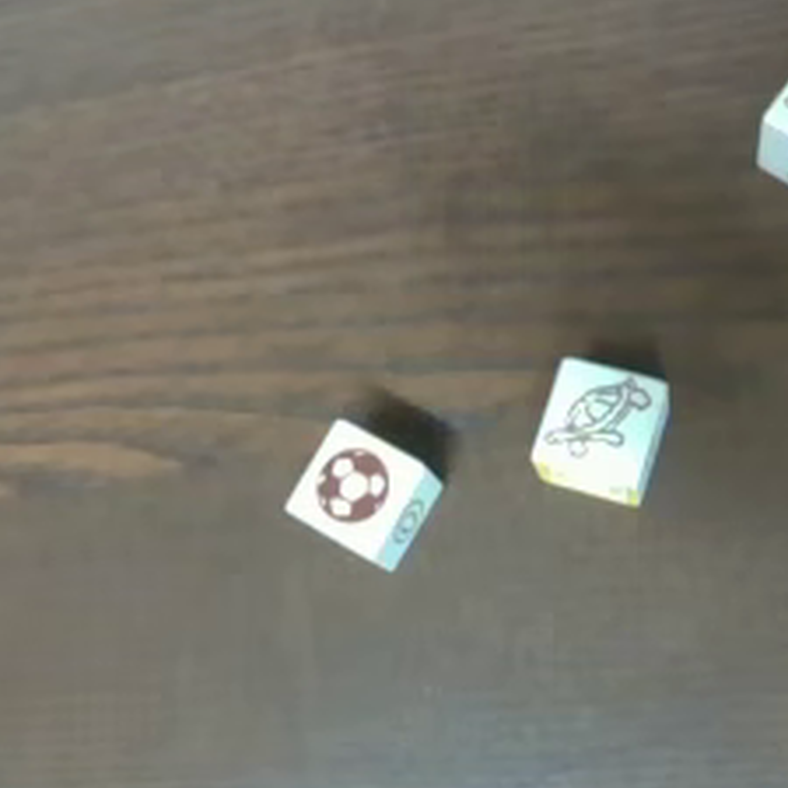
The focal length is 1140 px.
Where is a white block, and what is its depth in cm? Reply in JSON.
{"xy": [365, 495], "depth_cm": 31.6}
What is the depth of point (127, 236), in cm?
38.9
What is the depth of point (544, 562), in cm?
33.1
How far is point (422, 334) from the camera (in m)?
0.355
